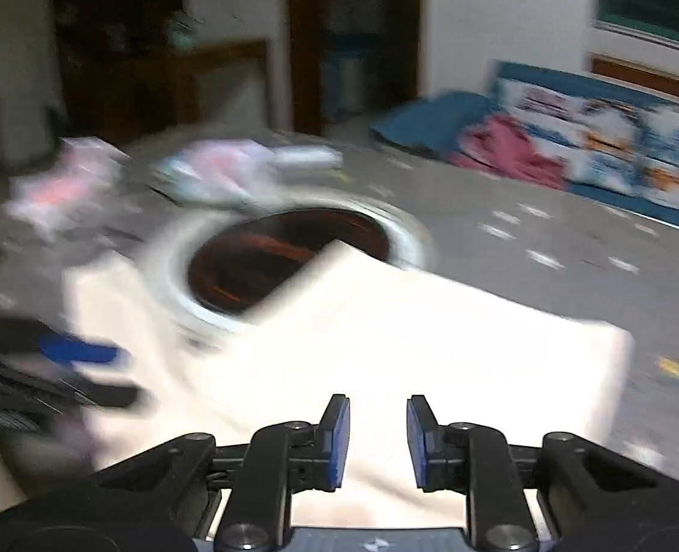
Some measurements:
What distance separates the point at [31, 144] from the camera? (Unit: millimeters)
approximately 3381 millimeters
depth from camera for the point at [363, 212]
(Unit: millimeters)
approximately 545 millimeters
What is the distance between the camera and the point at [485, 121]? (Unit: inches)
approximately 62.3 inches
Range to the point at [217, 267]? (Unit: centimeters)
approximately 46.2 centimeters
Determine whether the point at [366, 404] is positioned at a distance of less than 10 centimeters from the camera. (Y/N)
N
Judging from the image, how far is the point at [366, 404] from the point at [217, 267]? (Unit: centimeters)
approximately 24.4 centimeters
